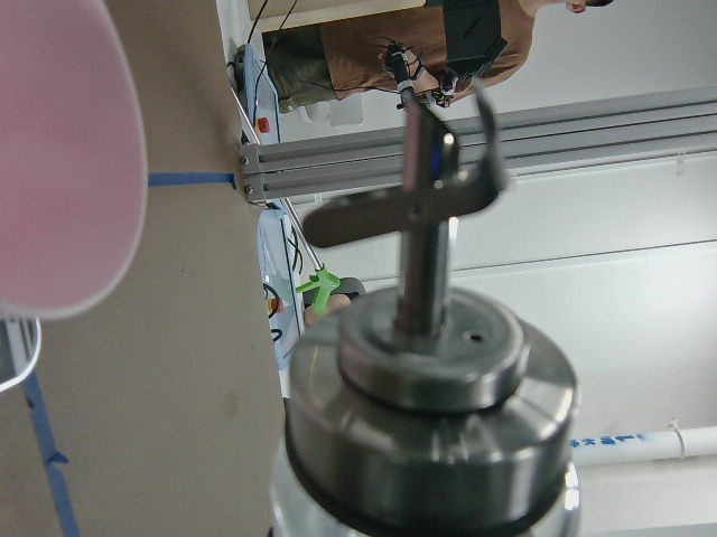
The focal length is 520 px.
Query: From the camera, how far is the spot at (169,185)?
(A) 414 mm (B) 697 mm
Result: A
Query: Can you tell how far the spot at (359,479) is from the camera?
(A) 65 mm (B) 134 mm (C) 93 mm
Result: B
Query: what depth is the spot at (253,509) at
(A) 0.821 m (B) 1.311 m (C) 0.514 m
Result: C
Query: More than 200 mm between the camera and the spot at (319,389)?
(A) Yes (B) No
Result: B
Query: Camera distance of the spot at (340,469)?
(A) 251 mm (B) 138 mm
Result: B
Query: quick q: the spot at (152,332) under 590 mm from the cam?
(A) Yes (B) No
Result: A
